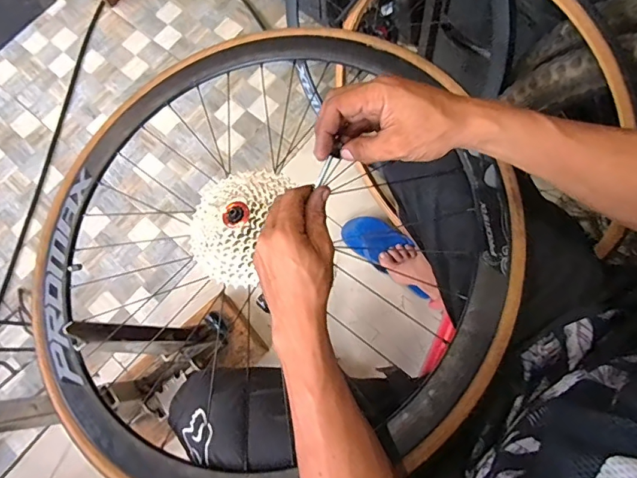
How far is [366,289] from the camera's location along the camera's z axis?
1106 millimetres

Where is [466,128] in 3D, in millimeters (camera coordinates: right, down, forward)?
(126, -95, 388)

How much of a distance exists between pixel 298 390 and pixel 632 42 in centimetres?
60.2

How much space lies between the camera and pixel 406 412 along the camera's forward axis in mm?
491

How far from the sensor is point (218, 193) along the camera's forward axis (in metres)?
0.604

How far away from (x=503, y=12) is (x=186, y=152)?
873 millimetres

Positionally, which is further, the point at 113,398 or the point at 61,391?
the point at 113,398

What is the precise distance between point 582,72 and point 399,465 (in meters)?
0.573

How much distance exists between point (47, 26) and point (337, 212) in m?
1.105

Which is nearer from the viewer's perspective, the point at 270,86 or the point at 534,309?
the point at 534,309

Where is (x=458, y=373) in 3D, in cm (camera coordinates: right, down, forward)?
(14.7, 14.0, 48.6)

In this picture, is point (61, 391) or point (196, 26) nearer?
point (61, 391)

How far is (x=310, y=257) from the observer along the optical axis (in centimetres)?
42.6

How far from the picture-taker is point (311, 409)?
1.401ft

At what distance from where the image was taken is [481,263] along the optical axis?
520mm

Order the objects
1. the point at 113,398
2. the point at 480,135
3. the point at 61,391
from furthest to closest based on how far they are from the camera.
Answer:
the point at 113,398
the point at 61,391
the point at 480,135

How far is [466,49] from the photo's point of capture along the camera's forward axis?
103.6cm

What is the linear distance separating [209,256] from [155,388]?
1.751 ft

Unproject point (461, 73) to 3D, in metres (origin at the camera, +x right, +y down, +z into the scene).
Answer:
(0.339, -0.393, 1.071)

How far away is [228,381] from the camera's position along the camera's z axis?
0.560 m

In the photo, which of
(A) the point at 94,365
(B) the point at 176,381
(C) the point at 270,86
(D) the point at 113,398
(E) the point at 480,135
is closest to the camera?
(E) the point at 480,135

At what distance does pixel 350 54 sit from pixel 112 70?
981 mm

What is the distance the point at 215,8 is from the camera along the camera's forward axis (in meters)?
1.387
